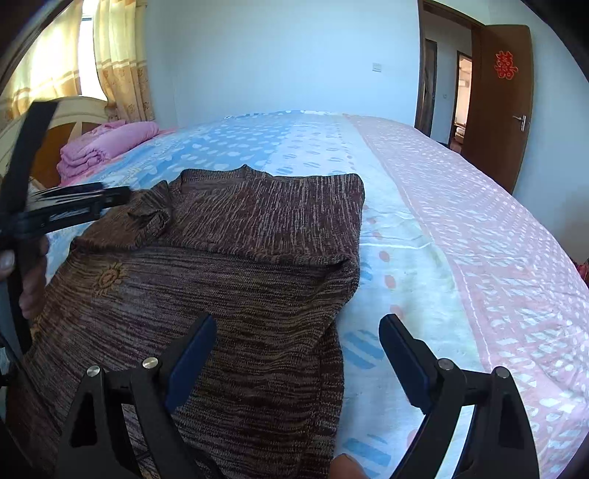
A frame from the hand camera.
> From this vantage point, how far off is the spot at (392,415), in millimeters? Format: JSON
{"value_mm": 105}
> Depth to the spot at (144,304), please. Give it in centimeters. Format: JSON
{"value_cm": 16.9}
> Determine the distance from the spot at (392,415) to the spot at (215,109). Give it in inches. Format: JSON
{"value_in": 96.7}
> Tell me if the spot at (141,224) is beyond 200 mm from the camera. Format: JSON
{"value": true}
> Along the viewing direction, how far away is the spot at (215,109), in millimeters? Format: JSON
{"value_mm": 1809}
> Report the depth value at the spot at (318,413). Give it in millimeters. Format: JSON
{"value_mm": 107}
